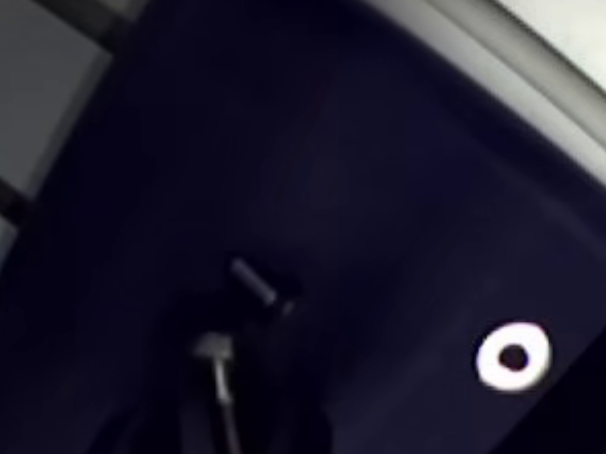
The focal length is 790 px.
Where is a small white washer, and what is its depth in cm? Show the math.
Position in the image: (522, 335)
Endpoints: (477, 357), (549, 357)
Size in the image = 549 - 477 = 72 px
Actual size ≈ 1.7 cm
Distance = focal length × actual size / size in the image = 790 × 1.7 / 72 = 18.7 cm
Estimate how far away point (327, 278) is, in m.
0.17
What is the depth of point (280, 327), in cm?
17.9
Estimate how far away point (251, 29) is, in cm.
15.2
